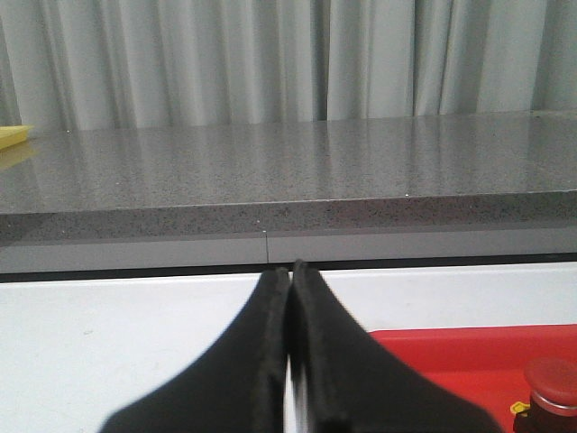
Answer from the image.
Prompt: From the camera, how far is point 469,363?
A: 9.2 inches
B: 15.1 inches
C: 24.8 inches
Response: B: 15.1 inches

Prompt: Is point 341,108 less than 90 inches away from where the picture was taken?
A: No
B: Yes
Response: B: Yes

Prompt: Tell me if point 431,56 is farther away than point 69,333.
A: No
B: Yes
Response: B: Yes

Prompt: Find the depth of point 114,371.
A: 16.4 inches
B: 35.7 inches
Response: A: 16.4 inches

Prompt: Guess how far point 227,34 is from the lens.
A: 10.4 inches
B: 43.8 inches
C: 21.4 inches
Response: B: 43.8 inches

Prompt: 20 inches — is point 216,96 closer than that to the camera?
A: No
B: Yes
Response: A: No

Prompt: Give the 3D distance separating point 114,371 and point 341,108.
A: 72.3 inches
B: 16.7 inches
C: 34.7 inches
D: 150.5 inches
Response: C: 34.7 inches

